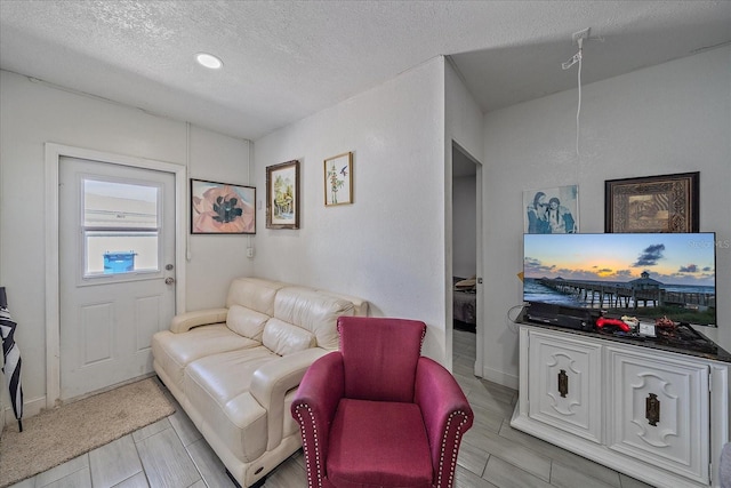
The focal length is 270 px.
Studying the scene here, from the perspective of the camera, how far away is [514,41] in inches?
66.8

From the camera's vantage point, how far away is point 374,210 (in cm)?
220

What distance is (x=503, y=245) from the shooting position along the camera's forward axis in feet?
8.42

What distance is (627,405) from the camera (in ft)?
5.39

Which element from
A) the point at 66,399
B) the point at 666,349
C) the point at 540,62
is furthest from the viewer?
the point at 66,399

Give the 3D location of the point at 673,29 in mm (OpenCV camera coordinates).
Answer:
(1769, -1234, 1564)

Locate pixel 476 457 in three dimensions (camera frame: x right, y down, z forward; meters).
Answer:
(0.70, 1.35, 1.72)

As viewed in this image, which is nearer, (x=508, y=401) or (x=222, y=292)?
(x=508, y=401)

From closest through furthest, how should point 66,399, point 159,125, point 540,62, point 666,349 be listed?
point 666,349 → point 540,62 → point 66,399 → point 159,125

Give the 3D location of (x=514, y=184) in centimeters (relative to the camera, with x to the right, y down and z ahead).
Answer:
(136, -54, 249)

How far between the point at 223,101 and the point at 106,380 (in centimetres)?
272

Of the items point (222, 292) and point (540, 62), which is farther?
point (222, 292)

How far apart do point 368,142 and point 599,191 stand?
1837mm

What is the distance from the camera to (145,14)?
58.4 inches

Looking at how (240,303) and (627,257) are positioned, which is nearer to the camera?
(627,257)

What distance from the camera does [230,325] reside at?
2.75m

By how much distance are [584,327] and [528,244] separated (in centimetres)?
65

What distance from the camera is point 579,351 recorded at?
5.86 ft

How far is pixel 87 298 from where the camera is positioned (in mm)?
2383

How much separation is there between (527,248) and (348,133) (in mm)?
1731

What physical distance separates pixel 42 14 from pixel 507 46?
8.78ft

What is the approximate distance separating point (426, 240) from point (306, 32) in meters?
1.48

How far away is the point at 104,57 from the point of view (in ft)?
6.06
